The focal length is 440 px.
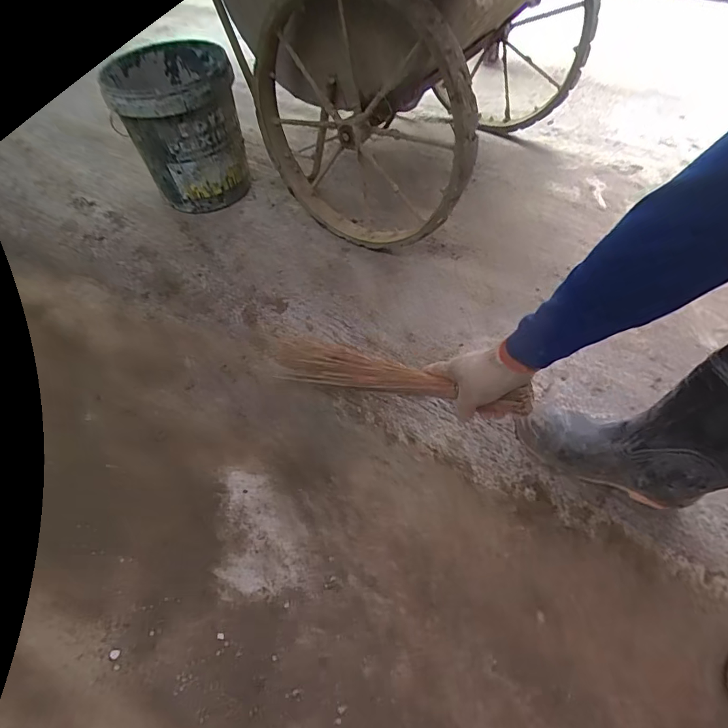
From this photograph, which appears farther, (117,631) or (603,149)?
(603,149)

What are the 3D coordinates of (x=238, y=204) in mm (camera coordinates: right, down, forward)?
(-353, -449, 1253)

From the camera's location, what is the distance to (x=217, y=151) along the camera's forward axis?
3.707 ft

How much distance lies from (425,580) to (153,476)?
51.7cm

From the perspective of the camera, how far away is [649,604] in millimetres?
658

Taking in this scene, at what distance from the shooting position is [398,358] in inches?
36.03

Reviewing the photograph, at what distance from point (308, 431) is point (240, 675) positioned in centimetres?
39.1

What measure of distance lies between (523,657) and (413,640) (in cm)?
15.6

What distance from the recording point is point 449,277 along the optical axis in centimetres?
105.3

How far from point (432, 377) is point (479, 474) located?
234 mm

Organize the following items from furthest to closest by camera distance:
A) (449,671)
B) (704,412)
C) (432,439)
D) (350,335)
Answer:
(350,335)
(432,439)
(449,671)
(704,412)

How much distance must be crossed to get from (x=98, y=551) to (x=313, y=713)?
0.435m

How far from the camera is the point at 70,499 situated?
31.93 inches

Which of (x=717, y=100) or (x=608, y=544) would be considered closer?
(x=608, y=544)

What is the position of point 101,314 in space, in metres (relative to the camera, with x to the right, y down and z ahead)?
(-0.630, -0.120, 1.067)

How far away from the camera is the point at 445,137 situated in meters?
1.573

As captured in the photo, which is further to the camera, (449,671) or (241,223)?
(241,223)

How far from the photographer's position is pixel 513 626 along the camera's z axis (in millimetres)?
655

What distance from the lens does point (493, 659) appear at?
2.073 ft

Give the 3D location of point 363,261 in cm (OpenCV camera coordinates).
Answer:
(-0.2, -25.6, 110.6)

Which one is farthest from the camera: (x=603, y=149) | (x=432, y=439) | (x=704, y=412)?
(x=603, y=149)

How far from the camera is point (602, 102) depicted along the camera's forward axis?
152.4 cm

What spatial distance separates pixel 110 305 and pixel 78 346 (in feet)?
0.443
